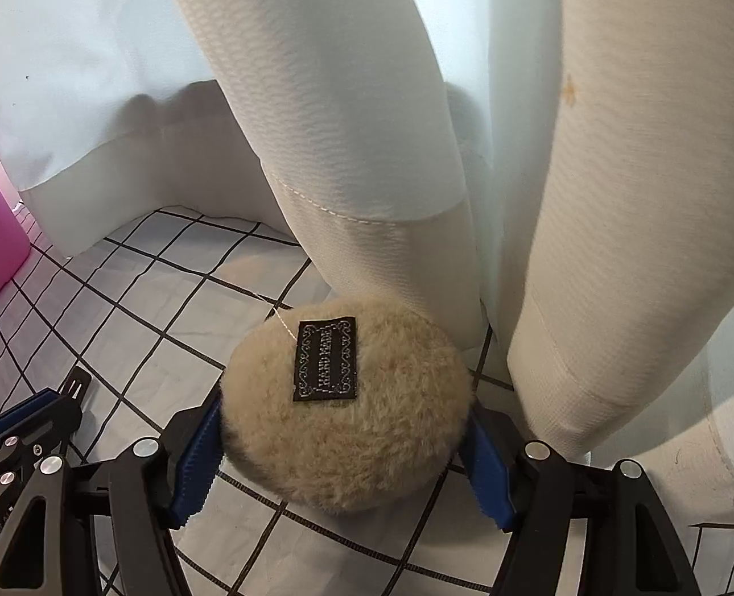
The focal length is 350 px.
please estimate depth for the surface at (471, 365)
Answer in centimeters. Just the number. 13.8
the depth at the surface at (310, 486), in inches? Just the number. 3.0
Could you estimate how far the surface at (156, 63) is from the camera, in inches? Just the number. 5.1
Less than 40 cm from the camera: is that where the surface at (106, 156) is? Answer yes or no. yes
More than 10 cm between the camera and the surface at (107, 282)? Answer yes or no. yes
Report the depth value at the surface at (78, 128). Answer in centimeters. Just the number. 14.9
